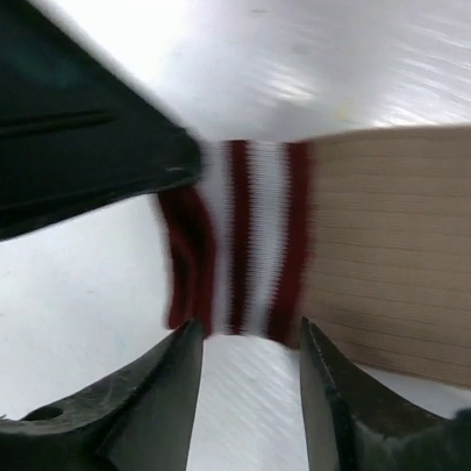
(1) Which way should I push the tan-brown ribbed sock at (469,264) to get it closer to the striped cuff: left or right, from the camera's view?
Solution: Left.
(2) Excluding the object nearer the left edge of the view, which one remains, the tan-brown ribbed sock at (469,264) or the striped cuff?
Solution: The tan-brown ribbed sock.
